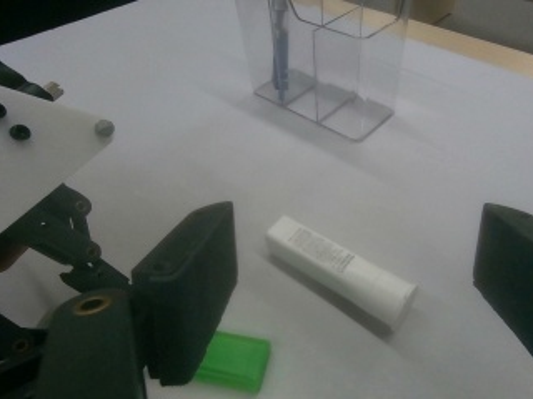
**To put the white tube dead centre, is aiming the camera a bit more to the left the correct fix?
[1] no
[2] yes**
[1] no

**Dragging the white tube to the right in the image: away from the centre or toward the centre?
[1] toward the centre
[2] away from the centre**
[2] away from the centre

